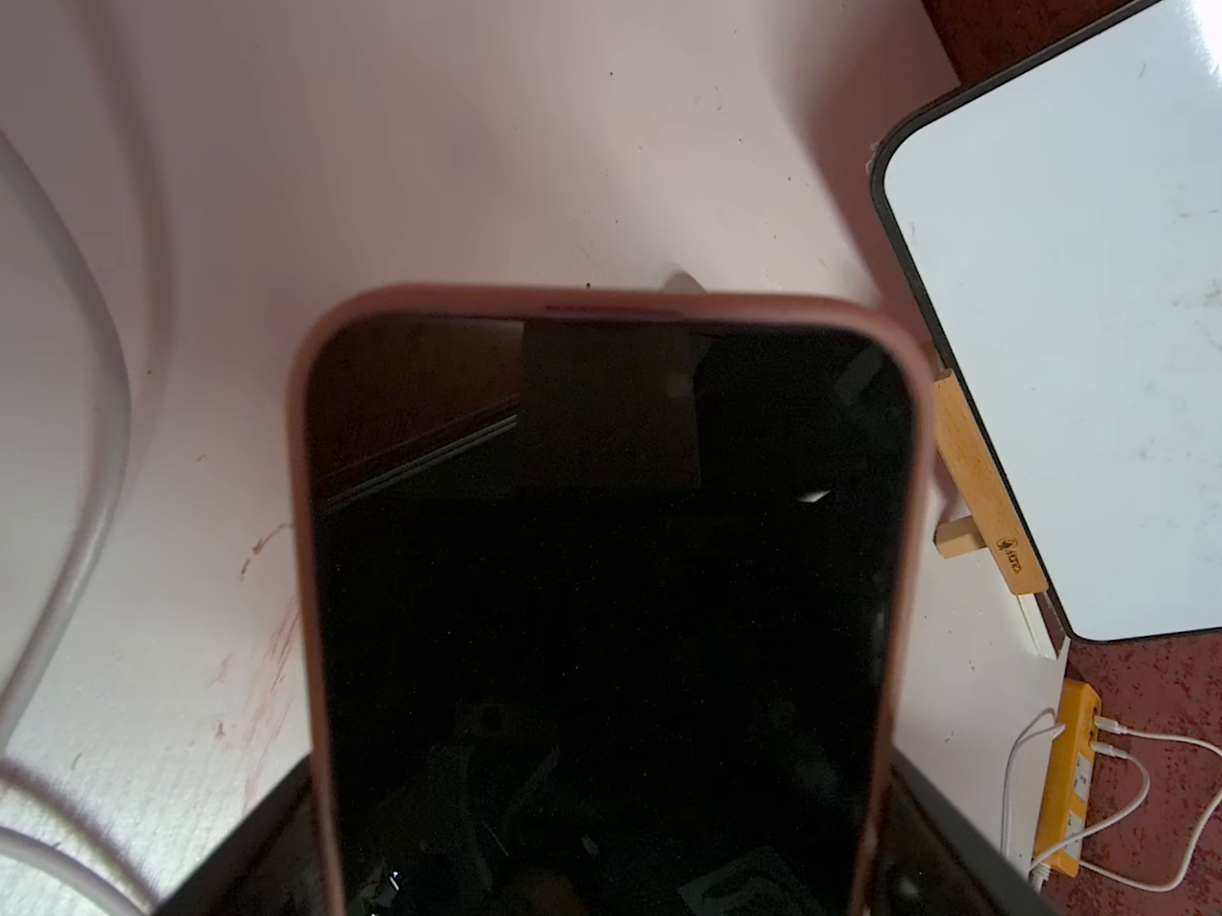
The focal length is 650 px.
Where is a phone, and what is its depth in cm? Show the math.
Position in the image: (607, 508)
Opposite edges: (305, 639), (903, 639)
Apparent size = 903 - 305 = 598 px
Physical size ≈ 7.4 cm
Depth = focal length · physical size / apparent size = 650 · 7.4 / 598 = 8.0 cm
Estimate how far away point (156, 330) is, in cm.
15.5
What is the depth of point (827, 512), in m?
0.078
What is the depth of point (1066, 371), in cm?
30.8
